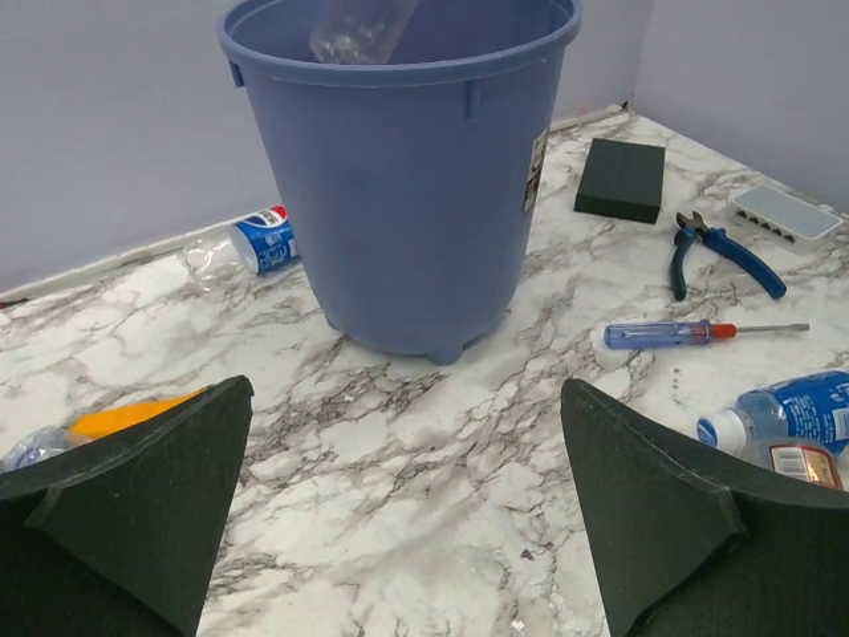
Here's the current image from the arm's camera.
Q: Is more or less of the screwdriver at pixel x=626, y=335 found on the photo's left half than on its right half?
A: Less.
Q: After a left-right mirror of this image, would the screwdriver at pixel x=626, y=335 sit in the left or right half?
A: Left.
